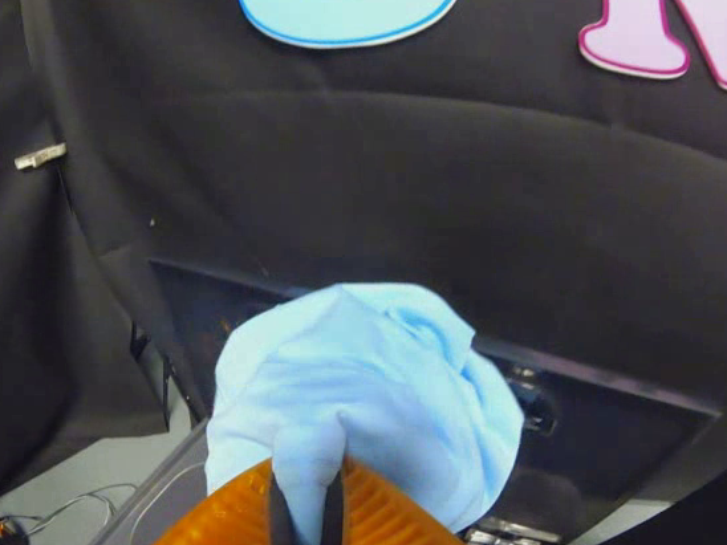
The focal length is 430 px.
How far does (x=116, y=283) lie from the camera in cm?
82.9

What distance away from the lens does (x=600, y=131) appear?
1.242ft

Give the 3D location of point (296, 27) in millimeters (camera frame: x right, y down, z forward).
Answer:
(-70, -340, 441)

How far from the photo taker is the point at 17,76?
54.6cm

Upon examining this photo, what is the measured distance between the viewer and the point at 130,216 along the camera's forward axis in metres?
0.77

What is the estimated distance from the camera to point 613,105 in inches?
14.00

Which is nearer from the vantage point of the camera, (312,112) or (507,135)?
(507,135)

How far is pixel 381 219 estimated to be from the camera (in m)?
0.56

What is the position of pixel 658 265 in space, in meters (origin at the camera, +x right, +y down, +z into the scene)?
(0.347, -0.012, 0.423)

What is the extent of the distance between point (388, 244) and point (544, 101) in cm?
29.5

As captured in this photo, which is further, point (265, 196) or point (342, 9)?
point (265, 196)

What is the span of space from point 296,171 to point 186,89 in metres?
0.23

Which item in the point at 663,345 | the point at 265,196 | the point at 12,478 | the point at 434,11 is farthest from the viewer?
the point at 12,478

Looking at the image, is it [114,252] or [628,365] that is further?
[114,252]

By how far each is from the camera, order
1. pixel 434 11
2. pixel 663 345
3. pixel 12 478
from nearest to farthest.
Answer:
pixel 434 11 → pixel 663 345 → pixel 12 478

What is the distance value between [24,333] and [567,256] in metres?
1.03

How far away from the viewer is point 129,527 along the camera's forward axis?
0.31m

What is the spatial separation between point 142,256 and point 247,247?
278 millimetres

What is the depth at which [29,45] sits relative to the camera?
536 millimetres

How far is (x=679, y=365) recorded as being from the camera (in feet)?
1.53

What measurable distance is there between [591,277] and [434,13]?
0.38 meters

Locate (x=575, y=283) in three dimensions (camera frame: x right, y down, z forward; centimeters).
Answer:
(26.1, 1.3, 49.0)

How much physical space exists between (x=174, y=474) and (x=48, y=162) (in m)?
0.72
